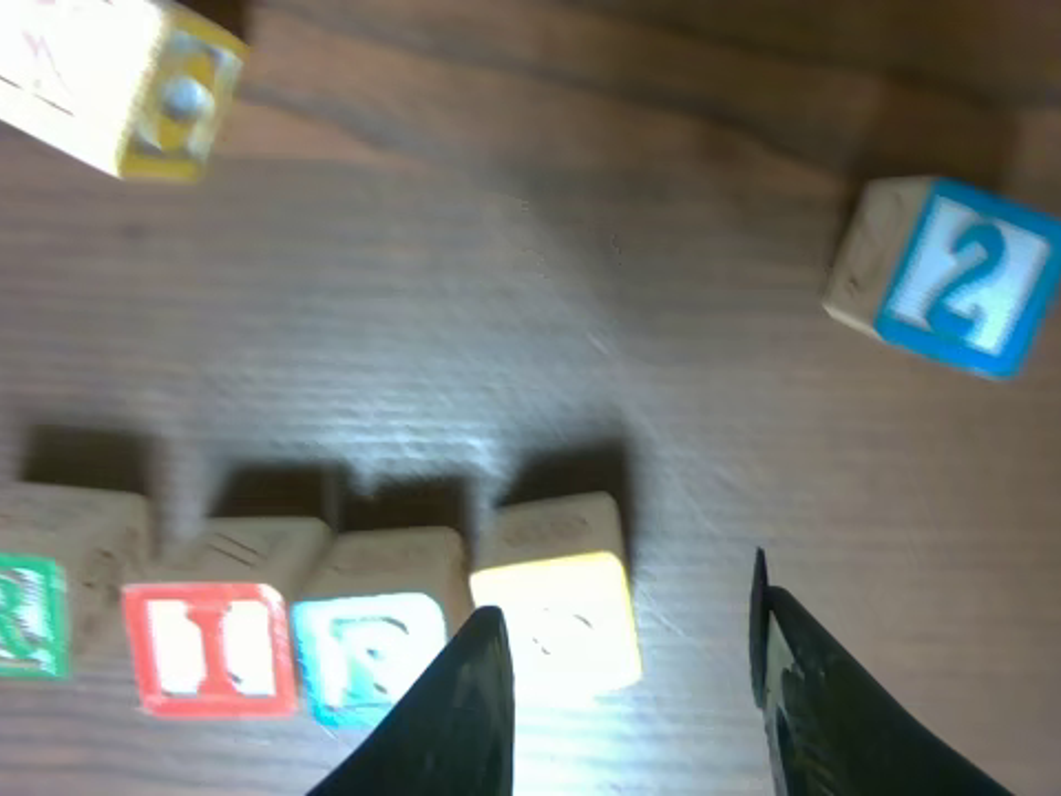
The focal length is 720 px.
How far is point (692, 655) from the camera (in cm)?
18.2
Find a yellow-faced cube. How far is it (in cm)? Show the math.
Pixel: (549, 571)
Edge pixels: (537, 501), (566, 694)
Apparent span = √((566 - 537)² + (694 - 501)²) = 195 px
True span ≈ 4.1 cm
Distance = focal length · true span / apparent span = 720 · 4.1 / 195 = 15.1 cm
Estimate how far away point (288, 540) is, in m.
0.156
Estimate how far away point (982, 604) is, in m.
0.182
